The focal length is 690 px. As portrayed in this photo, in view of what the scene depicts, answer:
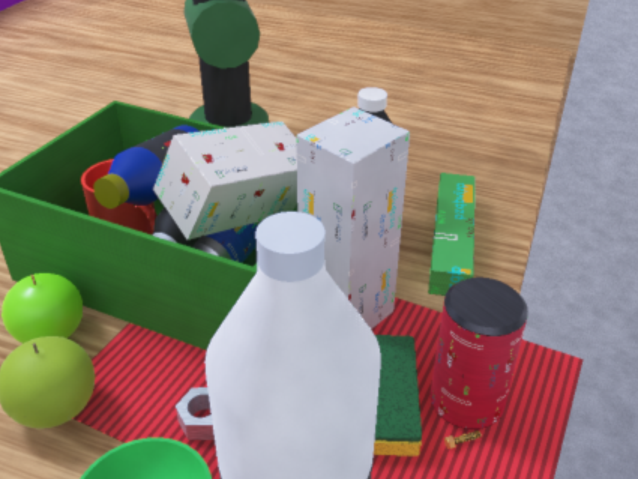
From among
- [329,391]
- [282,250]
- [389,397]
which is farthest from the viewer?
[389,397]

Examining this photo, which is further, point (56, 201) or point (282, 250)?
point (56, 201)

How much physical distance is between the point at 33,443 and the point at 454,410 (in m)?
0.351

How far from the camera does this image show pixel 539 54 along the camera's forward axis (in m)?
1.238

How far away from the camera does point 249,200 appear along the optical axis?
0.645 m

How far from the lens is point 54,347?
1.897 ft

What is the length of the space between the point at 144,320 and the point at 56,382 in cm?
13.2

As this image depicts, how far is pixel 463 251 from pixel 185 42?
760mm

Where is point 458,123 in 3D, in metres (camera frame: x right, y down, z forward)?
(0.211, -0.175, 1.028)

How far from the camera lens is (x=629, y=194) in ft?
8.074

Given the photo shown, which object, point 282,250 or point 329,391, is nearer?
point 282,250

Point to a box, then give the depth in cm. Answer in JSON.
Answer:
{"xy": [452, 233], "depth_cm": 75.8}

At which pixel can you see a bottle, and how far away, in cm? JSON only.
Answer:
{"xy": [294, 412], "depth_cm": 31.5}

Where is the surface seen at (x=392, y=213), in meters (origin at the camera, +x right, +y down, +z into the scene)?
(0.066, -0.023, 0.617)

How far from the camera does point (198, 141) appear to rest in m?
0.620

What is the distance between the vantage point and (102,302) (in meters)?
0.696

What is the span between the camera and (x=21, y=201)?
658mm

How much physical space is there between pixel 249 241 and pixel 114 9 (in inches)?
34.28

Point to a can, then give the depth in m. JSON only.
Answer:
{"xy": [476, 352], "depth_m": 0.533}

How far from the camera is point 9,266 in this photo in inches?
28.84
